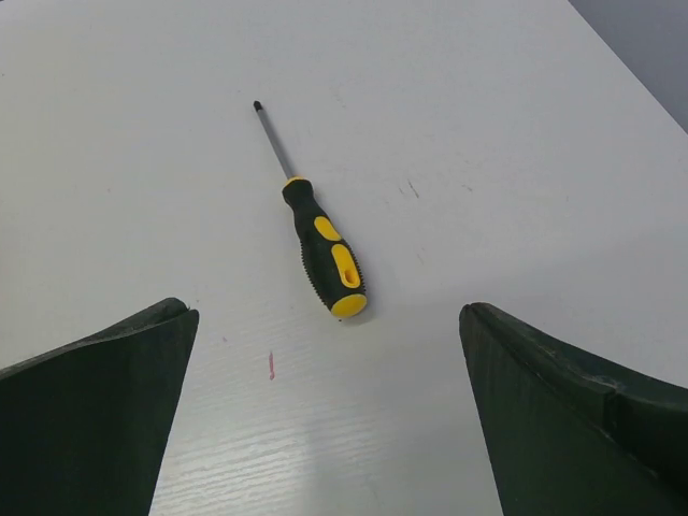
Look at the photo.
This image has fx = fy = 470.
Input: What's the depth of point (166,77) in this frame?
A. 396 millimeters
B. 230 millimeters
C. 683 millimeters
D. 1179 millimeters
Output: A
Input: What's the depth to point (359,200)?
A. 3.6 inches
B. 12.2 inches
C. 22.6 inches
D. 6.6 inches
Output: B
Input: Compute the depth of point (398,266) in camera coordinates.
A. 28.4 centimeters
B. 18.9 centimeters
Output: A
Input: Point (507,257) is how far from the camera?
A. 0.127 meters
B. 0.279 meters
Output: B
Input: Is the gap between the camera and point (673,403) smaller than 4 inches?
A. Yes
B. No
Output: A
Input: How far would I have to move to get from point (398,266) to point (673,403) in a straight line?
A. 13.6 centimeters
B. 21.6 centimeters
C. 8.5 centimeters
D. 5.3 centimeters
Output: B
